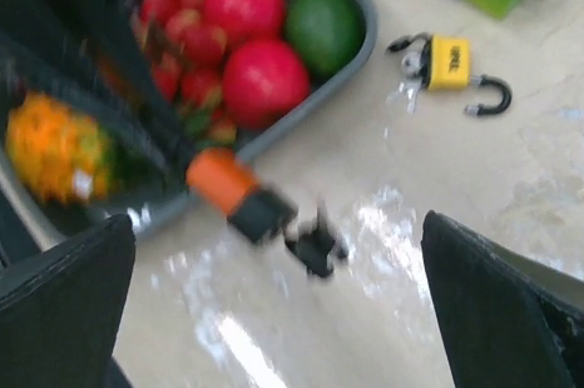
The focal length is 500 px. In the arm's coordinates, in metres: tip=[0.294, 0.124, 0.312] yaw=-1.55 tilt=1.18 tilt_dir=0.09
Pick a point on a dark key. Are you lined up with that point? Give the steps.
Dark key: pixel (316, 245)
Going straight down, the gripper lands at: (300, 246)
Error right in the picture ~ 0.006 m
Error up in the picture ~ 0.001 m
Picture right, in the arm's axes = (cos(yaw), sin(yaw)) = (cos(-1.55), sin(-1.55)) = (0.021, -1.000)
Picture up, in the arm's axes = (-sin(yaw), cos(yaw)) = (1.000, 0.021)
Move = error right * picture right + error up * picture up = 0.006 * (0.021, -1.000) + 0.001 * (1.000, 0.021) = (0.001, -0.006) m
Goal = tip + move = (0.294, 0.124) + (0.001, -0.006) = (0.295, 0.118) m
Distance to move = sqrt(0.001**2 + (-0.006)**2) = 0.006 m
Lined up (within 0.02 m)? 0.006 < 0.02, so yes
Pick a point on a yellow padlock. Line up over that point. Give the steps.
Yellow padlock: pixel (450, 64)
Going straight down, the gripper lands at: (300, 246)
Error right in the picture ~ 0.110 m
Error up in the picture ~ 0.184 m
Picture right, in the arm's axes = (cos(yaw), sin(yaw)) = (cos(-1.55), sin(-1.55)) = (0.021, -1.000)
Picture up, in the arm's axes = (-sin(yaw), cos(yaw)) = (1.000, 0.021)
Move = error right * picture right + error up * picture up = 0.110 * (0.021, -1.000) + 0.184 * (1.000, 0.021) = (0.186, -0.106) m
Goal = tip + move = (0.294, 0.124) + (0.186, -0.106) = (0.480, 0.018) m
Distance to move = sqrt(0.186**2 + (-0.106)**2) = 0.214 m
Lined up already (within 0.02 m)? 0.214 >= 0.02, so no
